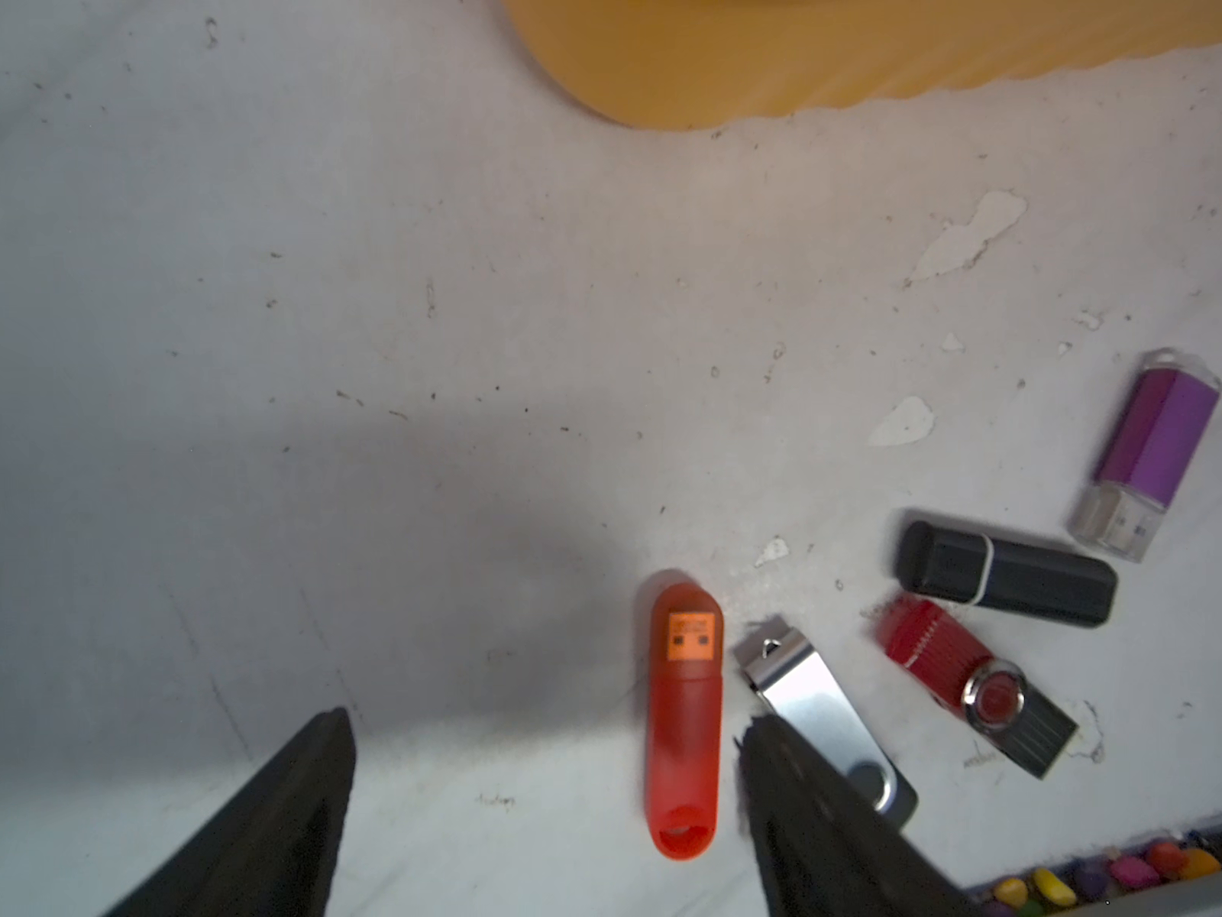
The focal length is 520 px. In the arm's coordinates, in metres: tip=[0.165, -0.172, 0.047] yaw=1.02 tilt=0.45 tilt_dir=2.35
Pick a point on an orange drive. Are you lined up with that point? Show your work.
Orange drive: at (682, 716)
Going straight down, the gripper lands at: (542, 662)
Error right in the image ≈ 0.032 m
Error up in the image ≈ -0.008 m
Image right, in the arm's axes = (cos(yaw), sin(yaw)) = (cos(1.02), sin(1.02)) = (0.523, 0.852)
Image up, in the arm's axes = (-sin(yaw), cos(yaw)) = (-0.852, 0.523)
Move = error right * image right + error up * image up = 0.032 * (0.523, 0.852) + (-0.008) * (-0.852, 0.523) = (0.024, 0.023) m
Goal = tip + move = (0.165, -0.172) + (0.024, 0.023) = (0.189, -0.149) m
Distance to move = sqrt(0.024^2 + 0.023^2) = 0.033 m
Lined up (within 0.02 m)? 0.033 >= 0.02, so no
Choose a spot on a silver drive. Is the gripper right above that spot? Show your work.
Silver drive: at (801, 691)
Going straight down, the gripper lands at: (542, 662)
Error right in the image ≈ 0.064 m
Error up in the image ≈ -0.007 m
Image right, in the arm's axes = (cos(yaw), sin(yaw)) = (cos(1.02), sin(1.02)) = (0.523, 0.852)
Image up, in the arm's axes = (-sin(yaw), cos(yaw)) = (-0.852, 0.523)
Move = error right * image right + error up * image up = 0.064 * (0.523, 0.852) + (-0.007) * (-0.852, 0.523) = (0.039, 0.051) m
Goal = tip + move = (0.165, -0.172) + (0.039, 0.051) = (0.204, -0.121) m
Distance to move = sqrt(0.039^2 + 0.051^2) = 0.064 m
Lined up (within 0.02 m)? 0.064 >= 0.02, so no
